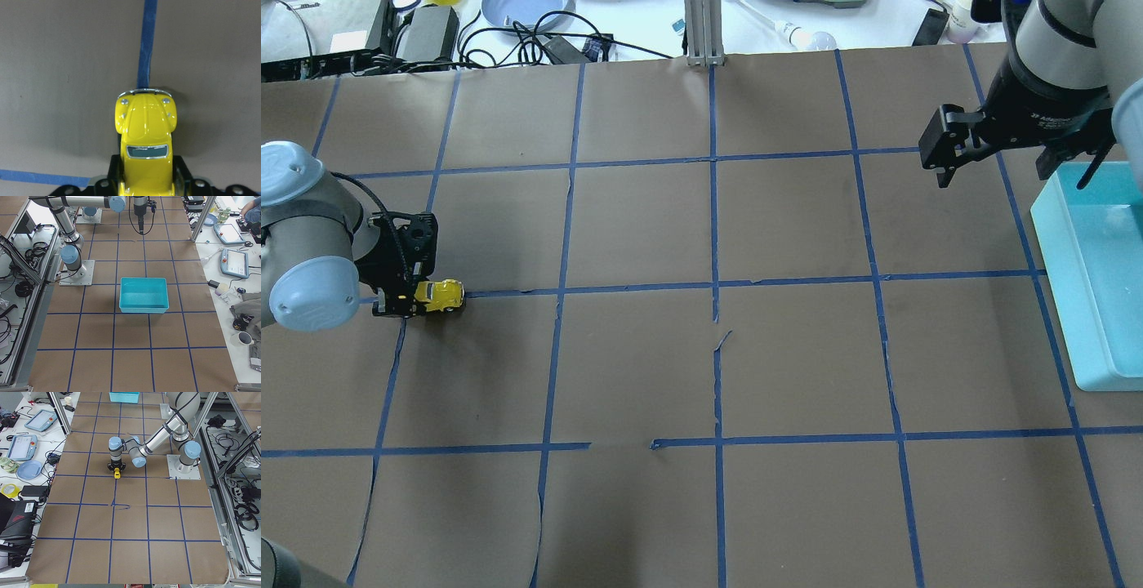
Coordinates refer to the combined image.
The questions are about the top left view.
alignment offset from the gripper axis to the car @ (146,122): Left: 0.1 inches / up: 1.7 inches
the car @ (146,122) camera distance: 5.4 inches
